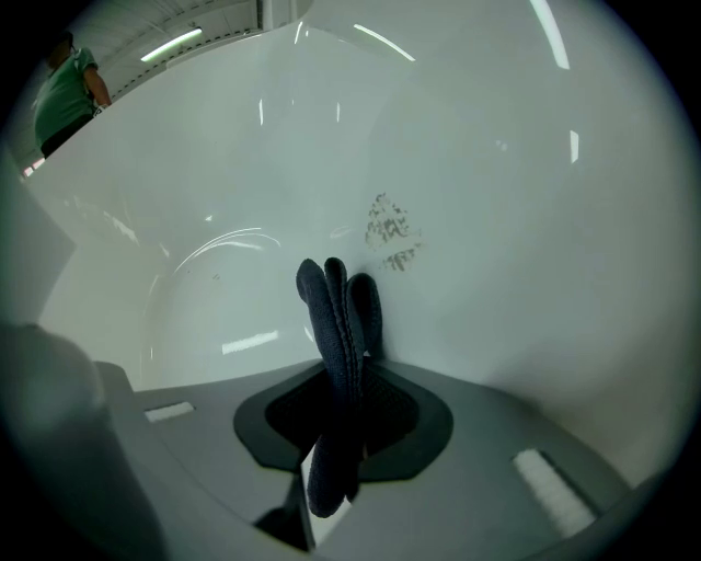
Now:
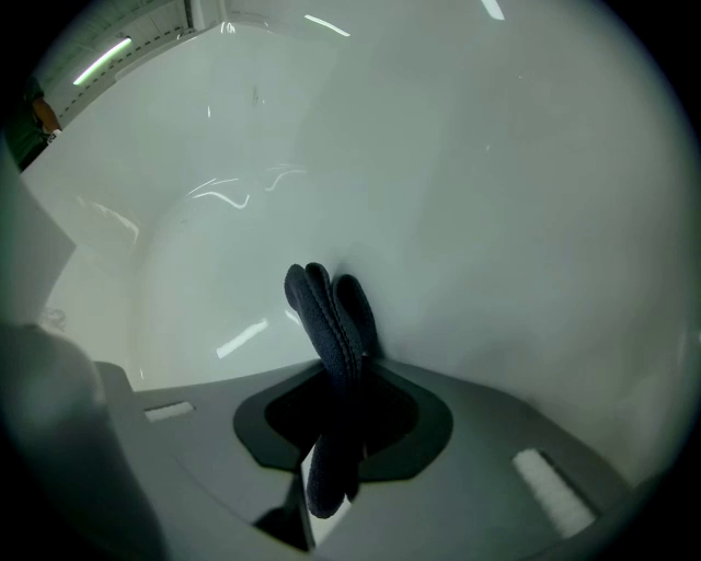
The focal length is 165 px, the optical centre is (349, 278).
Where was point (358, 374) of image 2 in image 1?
on the gripper
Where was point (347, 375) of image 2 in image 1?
on the gripper
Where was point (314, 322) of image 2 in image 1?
moved
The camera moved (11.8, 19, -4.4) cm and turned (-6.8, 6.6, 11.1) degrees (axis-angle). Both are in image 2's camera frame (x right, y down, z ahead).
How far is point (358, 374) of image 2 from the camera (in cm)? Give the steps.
Same point in image 1: it moves with the camera, so can't triangulate
Depth ≈ 9.1 cm
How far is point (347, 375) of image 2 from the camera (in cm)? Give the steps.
Same point in image 1: it moves with the camera, so can't triangulate
Depth ≈ 8.9 cm
